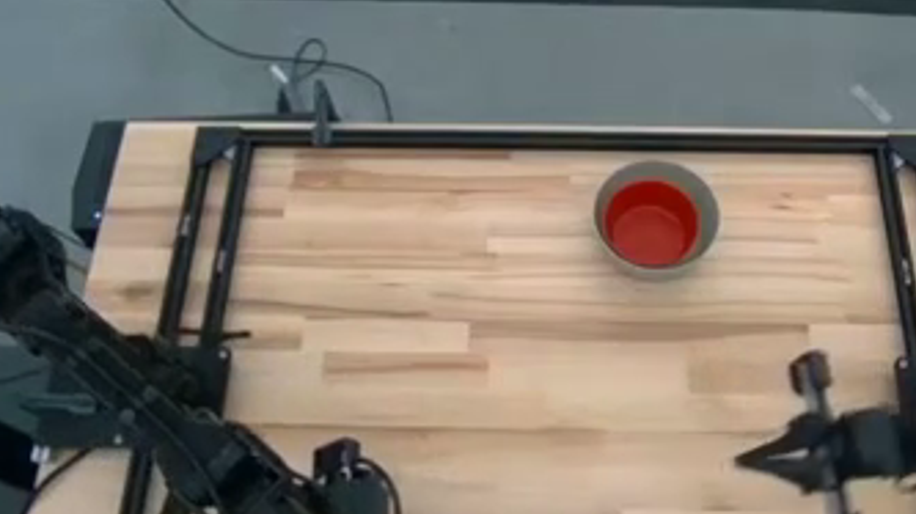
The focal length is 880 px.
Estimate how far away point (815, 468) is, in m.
0.776
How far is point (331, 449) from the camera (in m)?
0.920
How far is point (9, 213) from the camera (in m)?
0.703
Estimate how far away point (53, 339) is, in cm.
67.3
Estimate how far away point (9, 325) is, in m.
0.664
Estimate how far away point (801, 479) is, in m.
0.811
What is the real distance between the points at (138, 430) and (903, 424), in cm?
66.4
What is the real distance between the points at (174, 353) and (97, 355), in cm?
24.2
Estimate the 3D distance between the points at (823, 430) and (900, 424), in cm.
7.2
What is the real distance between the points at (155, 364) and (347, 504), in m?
0.253
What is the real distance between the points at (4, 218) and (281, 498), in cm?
32.4
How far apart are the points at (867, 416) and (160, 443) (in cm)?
59.3
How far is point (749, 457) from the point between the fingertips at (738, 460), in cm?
1.0
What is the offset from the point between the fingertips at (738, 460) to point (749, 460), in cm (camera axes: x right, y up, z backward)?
0.9, 0.1, 0.6
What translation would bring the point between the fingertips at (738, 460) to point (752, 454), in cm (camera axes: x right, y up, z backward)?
1.1, 0.6, 0.5
